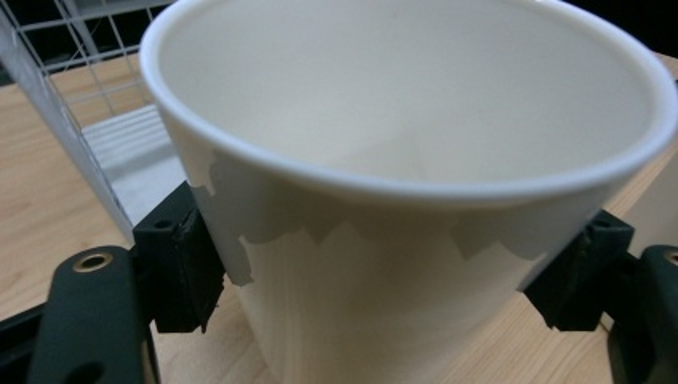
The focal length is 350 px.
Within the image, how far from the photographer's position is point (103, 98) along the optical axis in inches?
12.02

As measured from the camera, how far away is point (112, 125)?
25.9 centimetres

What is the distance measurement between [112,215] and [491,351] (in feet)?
0.622

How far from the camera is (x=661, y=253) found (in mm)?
68

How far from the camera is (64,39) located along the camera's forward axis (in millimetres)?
1629

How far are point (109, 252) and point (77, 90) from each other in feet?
1.091

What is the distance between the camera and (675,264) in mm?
66

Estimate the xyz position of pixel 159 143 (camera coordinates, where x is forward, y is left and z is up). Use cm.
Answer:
(24.4, 12.6, 3.4)

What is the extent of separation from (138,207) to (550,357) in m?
0.236

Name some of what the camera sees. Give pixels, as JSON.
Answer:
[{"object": "cup wall", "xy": [384, 295]}]

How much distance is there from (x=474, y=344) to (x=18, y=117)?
37.5cm

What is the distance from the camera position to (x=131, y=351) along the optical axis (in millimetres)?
48

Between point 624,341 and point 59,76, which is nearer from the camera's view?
point 624,341

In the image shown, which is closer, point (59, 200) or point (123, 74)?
point (59, 200)

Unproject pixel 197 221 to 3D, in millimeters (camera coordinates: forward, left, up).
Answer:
(75, 30, -7)

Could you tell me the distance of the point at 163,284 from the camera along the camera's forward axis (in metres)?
0.072

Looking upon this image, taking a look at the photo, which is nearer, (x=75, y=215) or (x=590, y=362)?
(x=590, y=362)

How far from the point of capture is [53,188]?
9.08 inches
